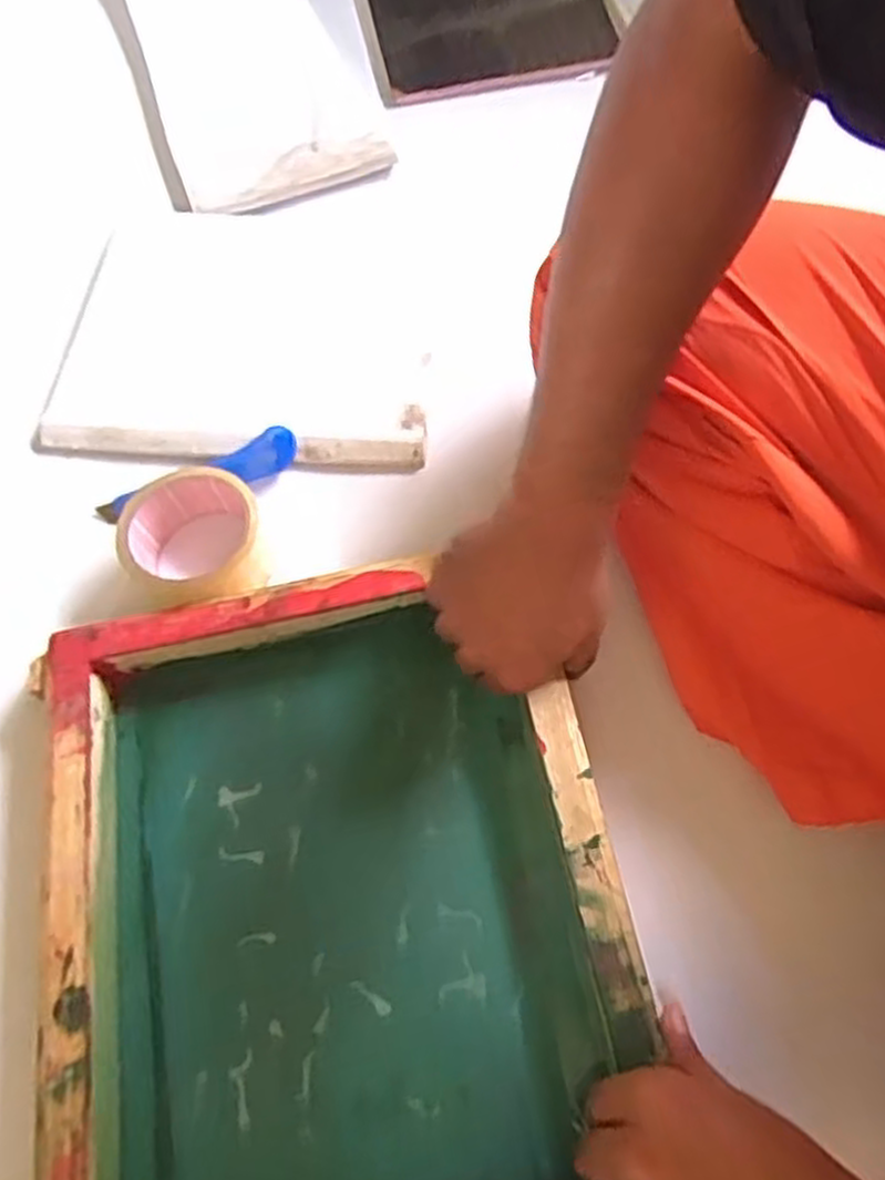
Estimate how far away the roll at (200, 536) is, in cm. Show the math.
Opposite edges: (115, 544), (262, 545)
Real size ≈ 10.0 cm
Size in pixels = √((262 - 115)² + (545 - 544)²) = 147 px
Focal length ≈ 850 px
Depth = focal length × real size / size in pixels = 850 × 10.0 / 147 = 57.8 cm
